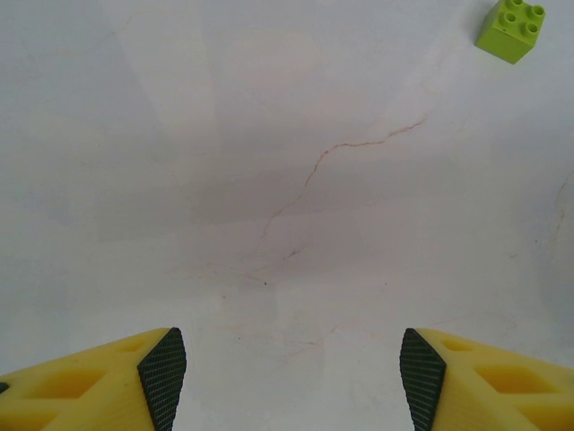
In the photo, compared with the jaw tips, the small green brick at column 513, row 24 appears higher.
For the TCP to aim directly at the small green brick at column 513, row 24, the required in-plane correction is 6 inches to the right and 3 inches up.
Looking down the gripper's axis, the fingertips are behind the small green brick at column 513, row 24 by 8 inches.
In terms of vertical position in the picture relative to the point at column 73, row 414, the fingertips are further up.
